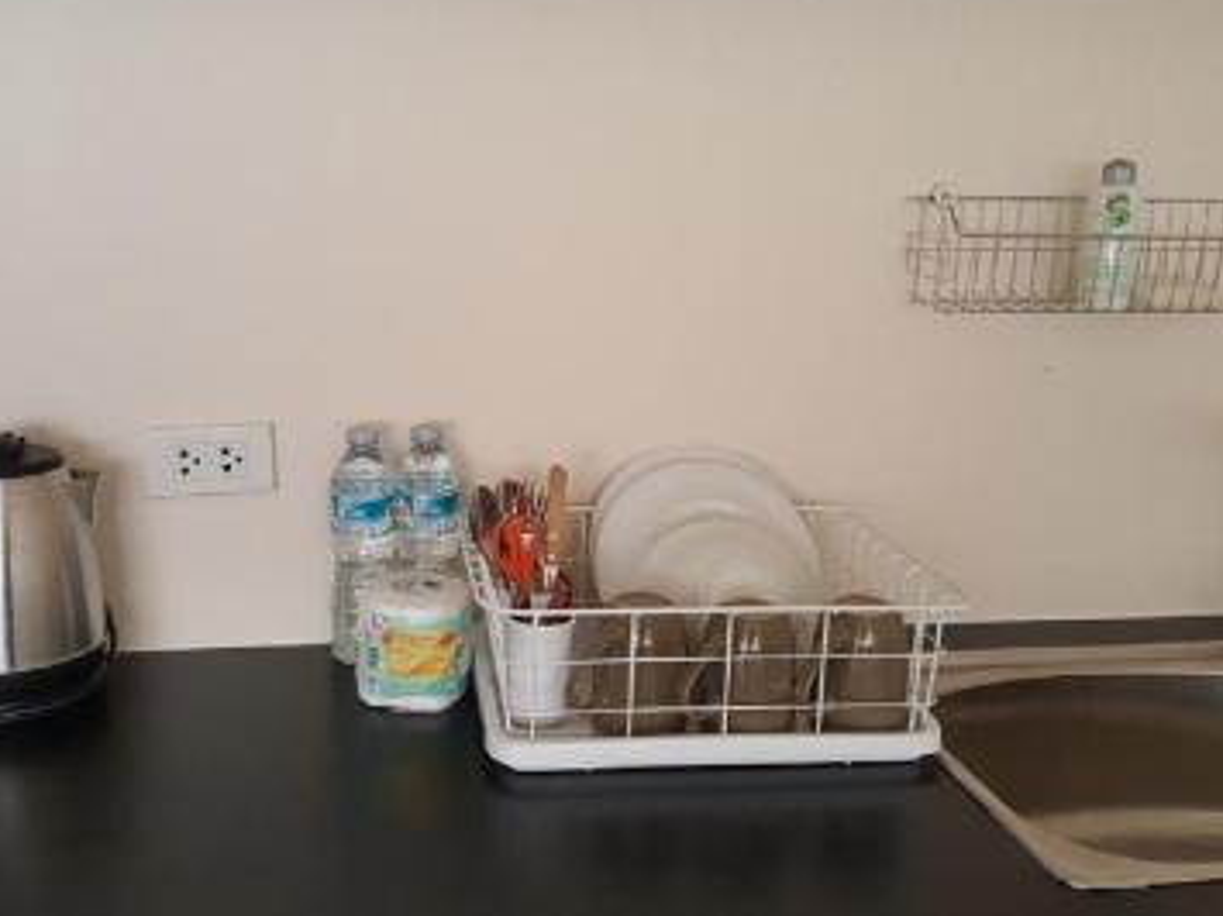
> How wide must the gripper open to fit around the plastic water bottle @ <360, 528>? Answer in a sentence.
Width-wise, the plastic water bottle @ <360, 528> comes in at 0.06 meters.
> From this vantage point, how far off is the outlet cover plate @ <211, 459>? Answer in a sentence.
From the viewpoint of this photo, the outlet cover plate @ <211, 459> is 1.36 meters away.
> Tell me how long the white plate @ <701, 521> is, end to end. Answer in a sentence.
Measured end to end, the white plate @ <701, 521> is approximately 0.20 meters.
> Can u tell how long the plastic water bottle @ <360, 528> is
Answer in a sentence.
The overall length of the plastic water bottle @ <360, 528> works out to 0.22 meters.
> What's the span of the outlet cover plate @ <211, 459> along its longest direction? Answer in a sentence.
The overall length of the outlet cover plate @ <211, 459> works out to 0.12 meters.
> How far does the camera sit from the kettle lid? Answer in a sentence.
The kettle lid appears at a camera distance of 1.22 meters.
